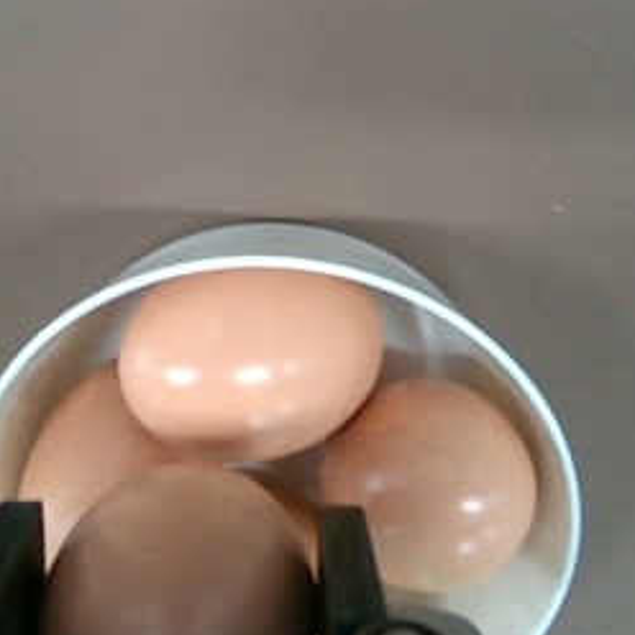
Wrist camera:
**Question:** What gripper opening do I need for the topmost egg located at (247, 362)?
**Answer:** The breadth of the topmost egg located at (247, 362) is about 3.5 cm.

**Question:** Any idea how far the white bowl located at (434, 341) is from the orange-brown egg located at (439, 469)?
**Answer:** The actual distance between the white bowl located at (434, 341) and the orange-brown egg located at (439, 469) is close to 2.8 cm.

**Question:** What size is the topmost egg located at (247, 362) along its longest edge?
**Answer:** From one end to the other, the topmost egg located at (247, 362) is roughly 4.9 cm.

